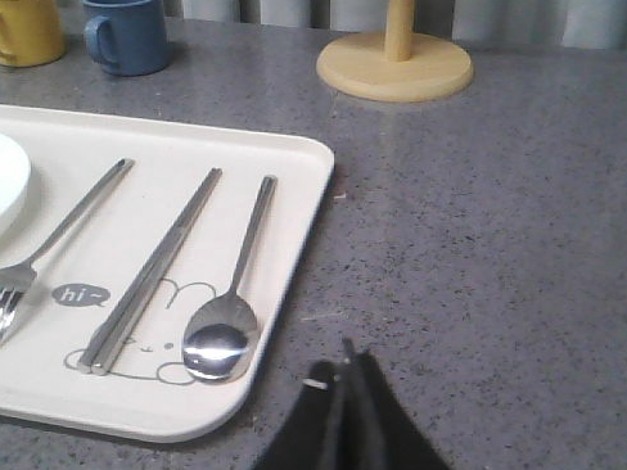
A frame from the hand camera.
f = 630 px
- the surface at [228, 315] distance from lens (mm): 319
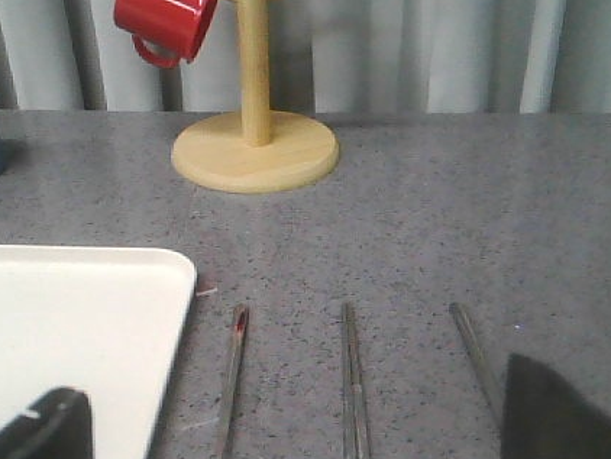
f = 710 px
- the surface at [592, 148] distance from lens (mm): 644
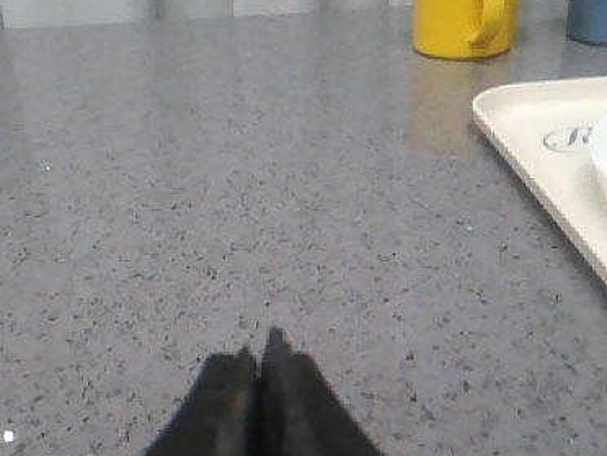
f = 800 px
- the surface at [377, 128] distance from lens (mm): 435
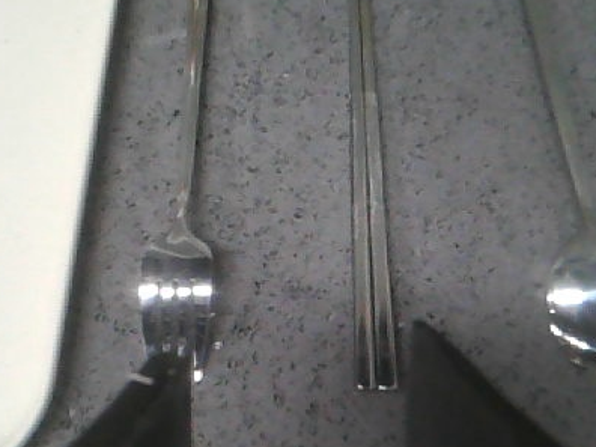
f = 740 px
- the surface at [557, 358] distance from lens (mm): 252
